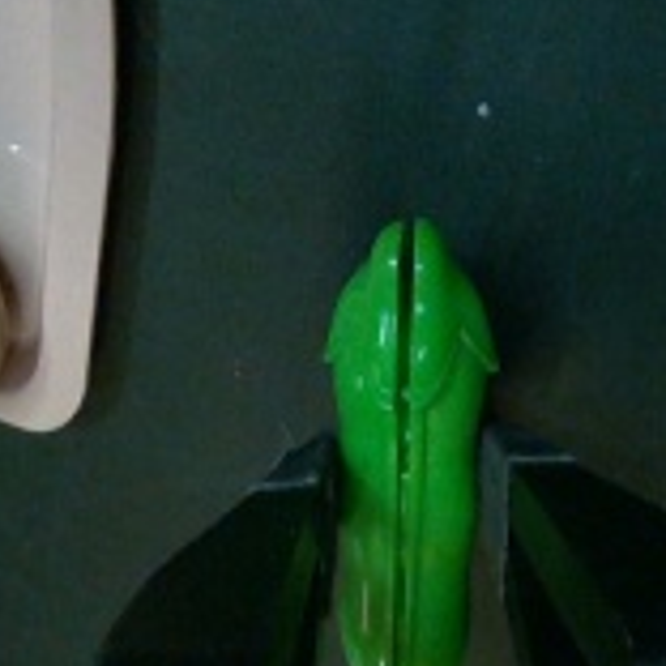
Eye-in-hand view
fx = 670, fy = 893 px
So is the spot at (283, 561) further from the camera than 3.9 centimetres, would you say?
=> yes
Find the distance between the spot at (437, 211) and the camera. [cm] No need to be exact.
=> 15 centimetres
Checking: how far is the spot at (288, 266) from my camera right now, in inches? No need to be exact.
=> 7 inches
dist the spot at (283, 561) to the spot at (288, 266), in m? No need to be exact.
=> 0.09 metres
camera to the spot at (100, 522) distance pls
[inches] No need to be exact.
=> 9 inches
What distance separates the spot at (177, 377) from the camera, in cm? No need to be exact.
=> 19 centimetres
